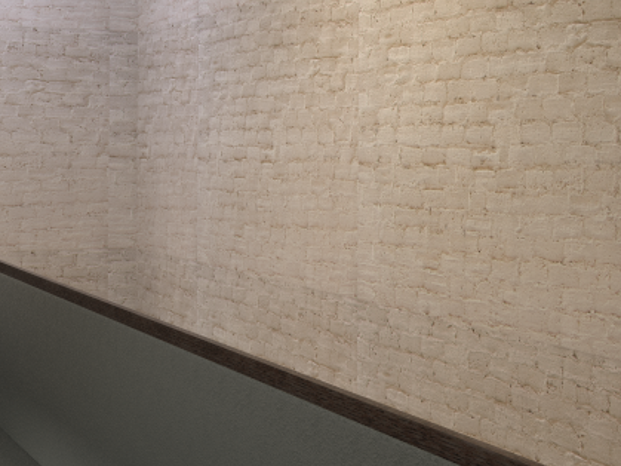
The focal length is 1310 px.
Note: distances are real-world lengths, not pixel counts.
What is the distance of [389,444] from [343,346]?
513cm

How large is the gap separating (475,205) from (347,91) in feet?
4.77

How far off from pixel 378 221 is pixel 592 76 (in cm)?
196

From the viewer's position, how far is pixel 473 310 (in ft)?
20.3

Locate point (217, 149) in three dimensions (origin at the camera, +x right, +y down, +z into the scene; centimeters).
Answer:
(-65, -59, 916)

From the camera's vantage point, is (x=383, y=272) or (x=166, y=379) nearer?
(x=166, y=379)

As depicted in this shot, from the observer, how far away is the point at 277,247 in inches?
325

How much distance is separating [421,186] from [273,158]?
1.87m

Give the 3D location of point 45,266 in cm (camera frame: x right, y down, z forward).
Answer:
(-212, 26, 1057)

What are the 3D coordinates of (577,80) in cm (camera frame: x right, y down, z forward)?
(111, -63, 541)

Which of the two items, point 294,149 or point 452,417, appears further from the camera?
point 294,149

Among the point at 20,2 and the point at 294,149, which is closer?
the point at 294,149

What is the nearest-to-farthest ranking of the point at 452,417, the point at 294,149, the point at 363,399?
the point at 363,399 → the point at 452,417 → the point at 294,149

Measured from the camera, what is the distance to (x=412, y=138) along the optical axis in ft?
21.9

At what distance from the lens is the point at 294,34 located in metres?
7.96

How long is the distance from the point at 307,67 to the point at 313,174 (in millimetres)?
642

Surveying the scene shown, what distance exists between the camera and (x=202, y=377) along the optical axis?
3.15 m

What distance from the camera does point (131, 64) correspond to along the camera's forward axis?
10.8 m

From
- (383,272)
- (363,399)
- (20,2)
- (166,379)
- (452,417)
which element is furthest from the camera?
(20,2)

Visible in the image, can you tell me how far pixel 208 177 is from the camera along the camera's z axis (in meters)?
9.33

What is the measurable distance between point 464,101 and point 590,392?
1554 millimetres

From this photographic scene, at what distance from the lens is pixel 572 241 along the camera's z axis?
18.0ft

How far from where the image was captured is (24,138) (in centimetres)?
1042
